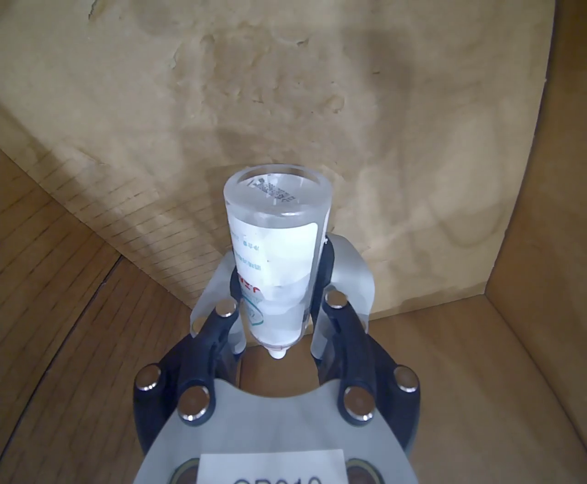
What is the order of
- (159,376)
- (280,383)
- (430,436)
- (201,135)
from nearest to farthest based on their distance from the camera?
(159,376)
(201,135)
(430,436)
(280,383)

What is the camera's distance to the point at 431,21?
0.225 ft

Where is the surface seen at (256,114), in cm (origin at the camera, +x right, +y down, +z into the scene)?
(-1.2, -5.1, 8.9)

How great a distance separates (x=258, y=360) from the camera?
0.212m

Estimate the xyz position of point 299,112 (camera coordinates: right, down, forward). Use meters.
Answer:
(0.005, -0.052, 0.089)

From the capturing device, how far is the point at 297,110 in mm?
88

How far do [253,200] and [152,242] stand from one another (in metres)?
0.086

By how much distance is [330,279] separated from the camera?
0.311ft

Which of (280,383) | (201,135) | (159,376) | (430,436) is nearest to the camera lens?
(159,376)

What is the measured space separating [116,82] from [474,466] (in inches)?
10.30

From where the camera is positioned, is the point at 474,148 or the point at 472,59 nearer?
the point at 472,59

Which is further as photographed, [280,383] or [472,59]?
[280,383]

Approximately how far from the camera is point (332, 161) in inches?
4.05

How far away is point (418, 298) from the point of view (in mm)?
178

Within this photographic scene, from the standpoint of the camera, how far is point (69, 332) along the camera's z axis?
0.095 metres

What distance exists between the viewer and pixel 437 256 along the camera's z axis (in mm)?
148

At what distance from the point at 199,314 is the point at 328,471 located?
65mm

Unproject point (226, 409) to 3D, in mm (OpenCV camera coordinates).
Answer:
(-16, 45, 58)

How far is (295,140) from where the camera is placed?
0.314 ft

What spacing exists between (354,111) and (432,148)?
0.043 metres

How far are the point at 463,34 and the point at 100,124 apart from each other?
14.5cm

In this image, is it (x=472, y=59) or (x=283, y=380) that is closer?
(x=472, y=59)

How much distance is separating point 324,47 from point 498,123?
0.283 feet
